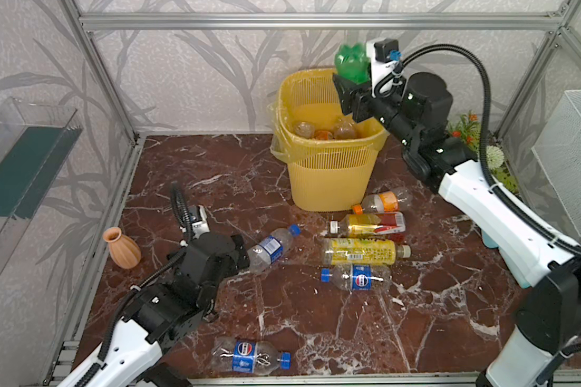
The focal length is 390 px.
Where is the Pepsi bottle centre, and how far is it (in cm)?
(353, 278), 86.7 cm
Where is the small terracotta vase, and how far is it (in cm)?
(124, 251), 88.7 cm
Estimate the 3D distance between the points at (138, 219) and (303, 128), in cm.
50.2
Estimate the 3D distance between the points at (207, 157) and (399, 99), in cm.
70.6
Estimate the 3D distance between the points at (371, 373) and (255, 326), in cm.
26.4
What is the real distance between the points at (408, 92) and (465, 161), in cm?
13.1
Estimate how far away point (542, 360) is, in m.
0.526
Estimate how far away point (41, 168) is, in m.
0.667
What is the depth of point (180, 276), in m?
0.573
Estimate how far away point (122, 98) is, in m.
1.147
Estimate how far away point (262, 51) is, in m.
1.053
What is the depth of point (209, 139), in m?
1.223
